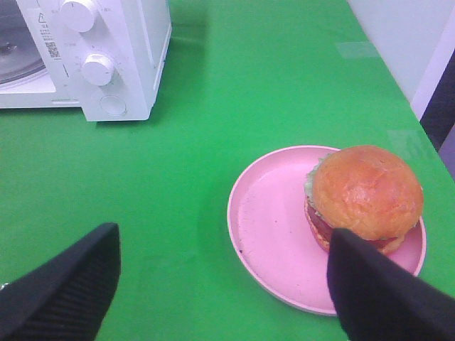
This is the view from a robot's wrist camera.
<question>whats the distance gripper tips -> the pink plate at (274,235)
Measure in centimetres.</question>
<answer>28</answer>
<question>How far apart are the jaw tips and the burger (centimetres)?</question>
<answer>22</answer>
